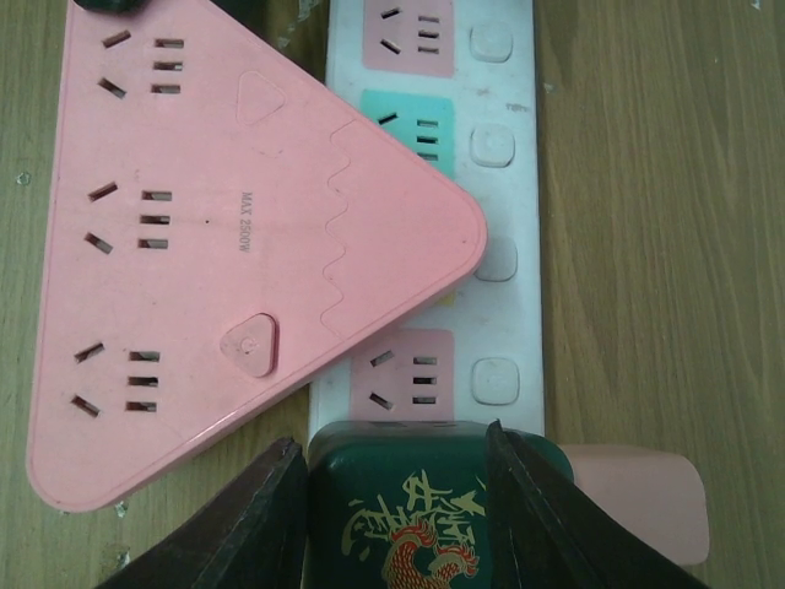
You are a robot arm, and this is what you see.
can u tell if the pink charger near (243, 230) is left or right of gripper left
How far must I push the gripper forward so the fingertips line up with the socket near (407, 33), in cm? 12.7 cm
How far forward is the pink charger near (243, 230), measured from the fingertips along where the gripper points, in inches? 1.9 in
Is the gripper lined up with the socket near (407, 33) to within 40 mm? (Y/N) N
